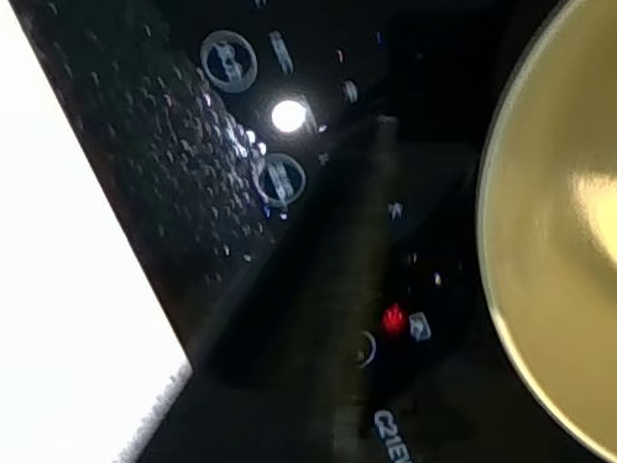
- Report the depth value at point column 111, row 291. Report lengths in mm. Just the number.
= 203
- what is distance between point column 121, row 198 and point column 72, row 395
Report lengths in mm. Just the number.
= 57
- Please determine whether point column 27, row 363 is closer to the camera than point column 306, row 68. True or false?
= False
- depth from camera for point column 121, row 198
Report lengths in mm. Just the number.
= 194
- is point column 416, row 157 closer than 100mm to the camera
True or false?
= False
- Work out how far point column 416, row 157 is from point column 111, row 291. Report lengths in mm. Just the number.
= 80
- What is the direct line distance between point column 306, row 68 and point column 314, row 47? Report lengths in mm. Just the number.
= 5
